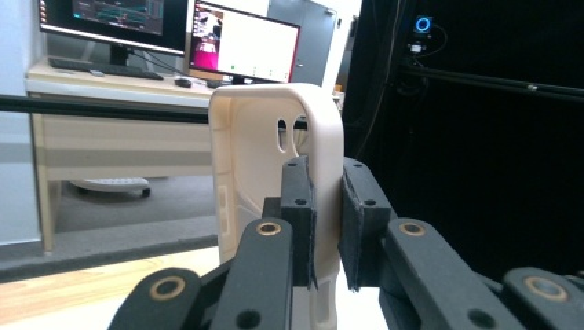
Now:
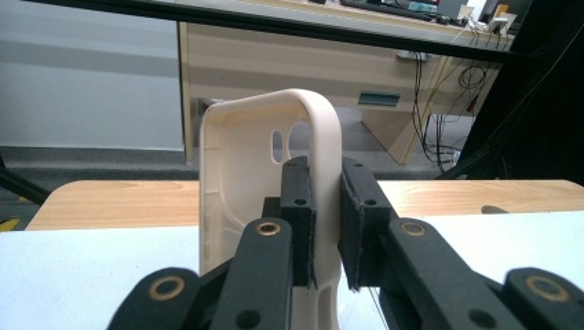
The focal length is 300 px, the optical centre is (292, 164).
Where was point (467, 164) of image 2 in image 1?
hidden
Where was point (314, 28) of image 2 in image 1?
[176, 113]
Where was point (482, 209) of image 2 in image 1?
hidden
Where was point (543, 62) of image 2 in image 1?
[362, 130]
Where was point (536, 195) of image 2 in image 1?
hidden
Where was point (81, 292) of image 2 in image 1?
out of view
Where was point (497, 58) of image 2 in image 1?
hidden
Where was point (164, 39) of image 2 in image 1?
[12, 124]
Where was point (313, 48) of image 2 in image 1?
[182, 126]
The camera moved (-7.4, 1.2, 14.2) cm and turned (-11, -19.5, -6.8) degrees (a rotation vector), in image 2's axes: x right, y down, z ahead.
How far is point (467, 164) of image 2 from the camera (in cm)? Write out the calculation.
Same point in image 1: hidden, so can't triangulate
Estimated depth ≈ 142.2 cm
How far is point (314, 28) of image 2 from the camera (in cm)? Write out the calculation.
Same point in image 1: (176, 113)
Lens distortion: small
Corrected for the turn = (176, 113) rotated by (11, 19.5, 6.8) degrees = (290, 49)
Shift in x = 290 − 314 = -24 px
Pixels from centre = 290 − 292 = -2 px
Depth = (focal length × move right − pixels from centre × move ahead) / shift = (300 × (-7.4) − (-2) × 14.2) / (-24) = (-2220 − (-28.4)) / (-24) = -2191.6 / (-24) = 91.3 cm
